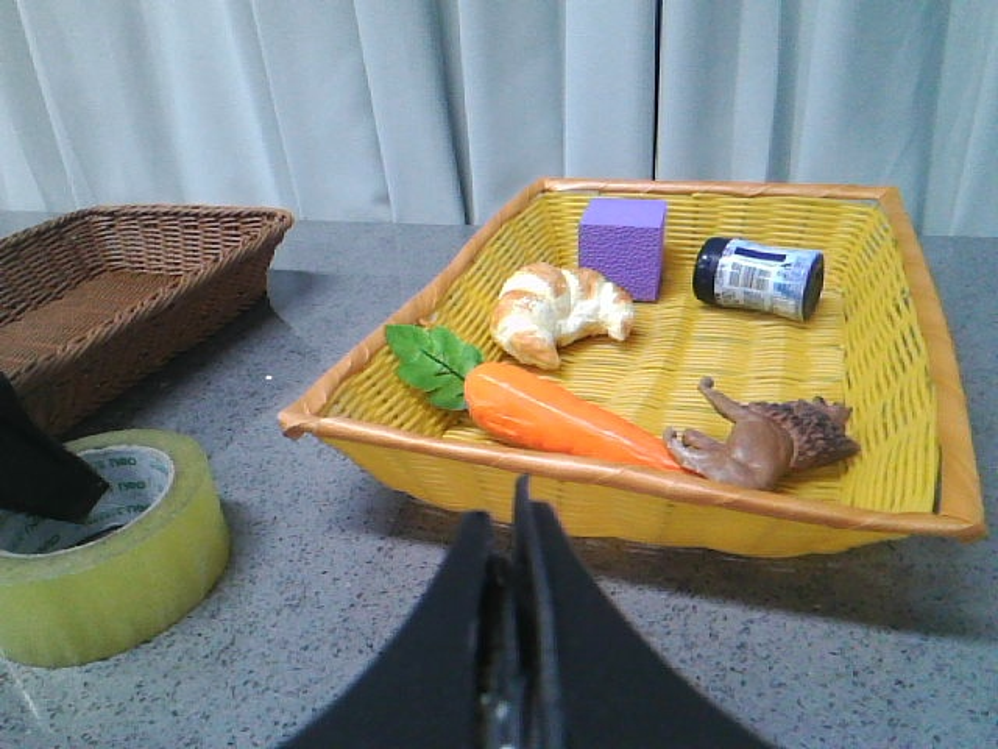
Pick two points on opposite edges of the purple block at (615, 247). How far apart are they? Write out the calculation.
True size ≈ 6.1 cm
Opposite edges: (579, 244), (663, 251)
Size in the image = √((663 − 579)² + (251 − 244)²) = 84 px
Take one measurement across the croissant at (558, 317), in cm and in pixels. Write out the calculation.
True size ≈ 9.5 cm
Opposite edges: (493, 309), (631, 327)
Size in the image = √((631 − 493)² + (327 − 309)²) = 139 px
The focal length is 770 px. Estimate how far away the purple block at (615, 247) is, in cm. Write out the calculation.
Depth = focal length × true size / size in the image = 770 × 6.1 / 84 = 55.9 cm
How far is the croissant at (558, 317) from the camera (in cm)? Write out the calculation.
Depth = focal length × true size / size in the image = 770 × 9.5 / 139 = 52.6 cm
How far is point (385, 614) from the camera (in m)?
0.343
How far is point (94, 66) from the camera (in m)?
0.856
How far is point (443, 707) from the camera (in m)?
0.067
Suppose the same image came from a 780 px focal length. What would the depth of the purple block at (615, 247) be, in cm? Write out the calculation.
Depth = focal length × true size / size in the image = 780 × 6.1 / 84 = 56.6 cm
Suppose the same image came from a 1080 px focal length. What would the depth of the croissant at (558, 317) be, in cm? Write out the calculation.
Depth = focal length × true size / size in the image = 1080 × 9.5 / 139 = 73.8 cm
